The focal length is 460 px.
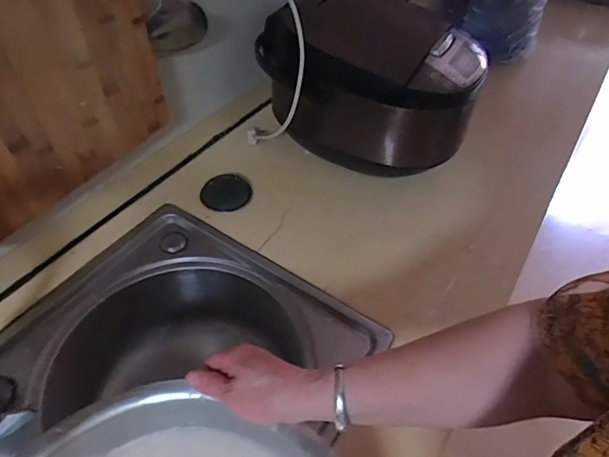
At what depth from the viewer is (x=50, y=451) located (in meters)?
0.418

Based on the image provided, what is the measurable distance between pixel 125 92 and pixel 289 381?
433mm

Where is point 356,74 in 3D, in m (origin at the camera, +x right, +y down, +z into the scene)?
(0.075, -0.220, 0.654)

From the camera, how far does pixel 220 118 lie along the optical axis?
87.2 centimetres

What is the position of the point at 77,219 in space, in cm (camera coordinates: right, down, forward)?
(-32.6, -1.3, 67.6)

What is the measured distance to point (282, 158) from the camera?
83.8 centimetres

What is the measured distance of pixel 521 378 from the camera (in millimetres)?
358

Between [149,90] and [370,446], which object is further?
[149,90]

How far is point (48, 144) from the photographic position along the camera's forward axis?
548 mm

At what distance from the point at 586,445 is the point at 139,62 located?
61.1cm

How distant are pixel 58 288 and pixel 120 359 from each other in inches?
5.52

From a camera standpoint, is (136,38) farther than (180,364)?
No

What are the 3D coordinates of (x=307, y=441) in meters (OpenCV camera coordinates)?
(0.003, 0.193, 0.429)

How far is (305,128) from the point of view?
0.767 meters

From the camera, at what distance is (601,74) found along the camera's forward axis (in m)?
1.245

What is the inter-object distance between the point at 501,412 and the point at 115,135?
1.811 ft

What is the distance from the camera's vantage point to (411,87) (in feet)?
2.140

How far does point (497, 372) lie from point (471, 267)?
37.6 cm

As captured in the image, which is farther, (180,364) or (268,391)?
(180,364)

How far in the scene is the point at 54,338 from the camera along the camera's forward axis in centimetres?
63.2

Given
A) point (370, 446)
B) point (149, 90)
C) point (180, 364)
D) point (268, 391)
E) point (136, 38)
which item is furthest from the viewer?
point (180, 364)

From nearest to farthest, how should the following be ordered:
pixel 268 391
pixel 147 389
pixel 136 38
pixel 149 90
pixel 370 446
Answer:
pixel 268 391
pixel 147 389
pixel 370 446
pixel 136 38
pixel 149 90

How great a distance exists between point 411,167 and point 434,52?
0.599ft
